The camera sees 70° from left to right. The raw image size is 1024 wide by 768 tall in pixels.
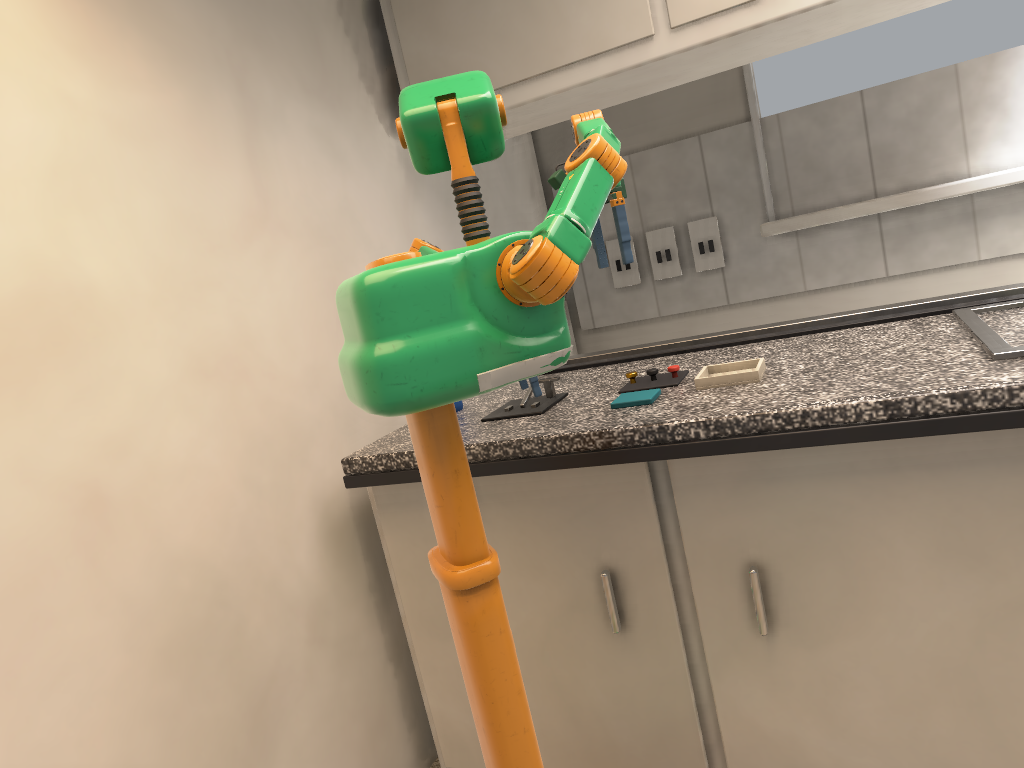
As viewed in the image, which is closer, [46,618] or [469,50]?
[46,618]

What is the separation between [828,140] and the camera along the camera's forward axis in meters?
2.81

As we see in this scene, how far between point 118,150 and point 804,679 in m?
1.66

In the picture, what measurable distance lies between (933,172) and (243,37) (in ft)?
7.81

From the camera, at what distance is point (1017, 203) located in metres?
2.62

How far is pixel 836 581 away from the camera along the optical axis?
1369mm

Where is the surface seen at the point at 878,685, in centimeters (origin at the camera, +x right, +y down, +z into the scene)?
(68.9, 56.7, 138.3)

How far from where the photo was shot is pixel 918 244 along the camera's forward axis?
108.97 inches

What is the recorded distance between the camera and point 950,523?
126.8 cm

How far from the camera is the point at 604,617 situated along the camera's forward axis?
1.58 metres

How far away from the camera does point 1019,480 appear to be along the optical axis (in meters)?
1.21

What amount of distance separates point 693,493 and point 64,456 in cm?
111.9

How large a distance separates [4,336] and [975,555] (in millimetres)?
1636

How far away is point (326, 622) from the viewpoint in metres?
1.71

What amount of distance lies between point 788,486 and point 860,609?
0.26m

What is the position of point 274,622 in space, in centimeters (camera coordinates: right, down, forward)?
(-50.5, 50.8, 156.7)

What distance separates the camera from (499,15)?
2004 millimetres

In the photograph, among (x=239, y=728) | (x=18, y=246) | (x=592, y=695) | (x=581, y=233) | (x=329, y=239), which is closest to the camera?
(x=581, y=233)

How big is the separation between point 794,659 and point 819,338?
77.4 centimetres

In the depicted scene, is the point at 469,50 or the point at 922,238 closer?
the point at 469,50

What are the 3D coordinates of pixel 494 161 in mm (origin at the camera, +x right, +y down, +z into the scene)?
(-69, -873, 2889)

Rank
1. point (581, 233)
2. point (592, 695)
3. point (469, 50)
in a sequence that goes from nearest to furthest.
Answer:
point (581, 233)
point (592, 695)
point (469, 50)

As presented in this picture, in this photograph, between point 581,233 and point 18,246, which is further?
point 18,246
